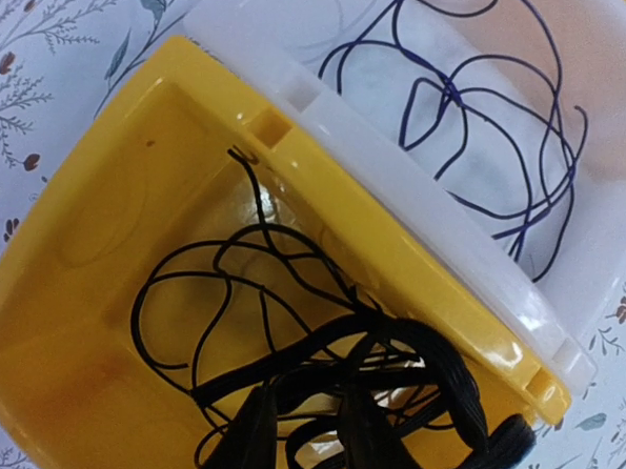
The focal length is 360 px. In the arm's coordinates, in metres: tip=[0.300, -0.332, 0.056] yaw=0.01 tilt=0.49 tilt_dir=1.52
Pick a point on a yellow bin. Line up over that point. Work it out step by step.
Yellow bin: at (149, 184)
Spot straight below the gripper: (310, 399)
Offset right in the picture ≈ -0.047 m
Offset up in the picture ≈ 0.062 m
Picture right, in the arm's axes = (cos(yaw), sin(yaw)) = (cos(0.01), sin(0.01)) = (1.000, 0.010)
Picture up, in the arm's axes = (-sin(yaw), cos(yaw)) = (-0.010, 1.000)
Move = offset right * picture right + offset up * picture up = -0.047 * (1.000, 0.010) + 0.062 * (-0.010, 1.000) = (-0.048, 0.062) m
New position = tip + move = (0.300, -0.332) + (-0.048, 0.062) = (0.252, -0.270) m
Distance to move = sqrt((-0.048)^2 + 0.062^2) = 0.078 m
Already lined up (within 0.02 m)? 0.078 >= 0.02, so no
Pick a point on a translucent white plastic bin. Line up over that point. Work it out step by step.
Translucent white plastic bin: at (243, 28)
Spot straight below the gripper: (310, 399)
Offset right in the picture ≈ -0.016 m
Offset up in the picture ≈ 0.094 m
Picture right, in the arm's axes = (cos(yaw), sin(yaw)) = (cos(0.01), sin(0.01)) = (1.000, 0.010)
Picture up, in the arm's axes = (-sin(yaw), cos(yaw)) = (-0.010, 1.000)
Move = offset right * picture right + offset up * picture up = -0.016 * (1.000, 0.010) + 0.094 * (-0.010, 1.000) = (-0.017, 0.094) m
New position = tip + move = (0.300, -0.332) + (-0.017, 0.094) = (0.283, -0.238) m
Distance to move = sqrt((-0.017)^2 + 0.094^2) = 0.096 m
Already lined up (within 0.02 m)? 0.096 >= 0.02, so no
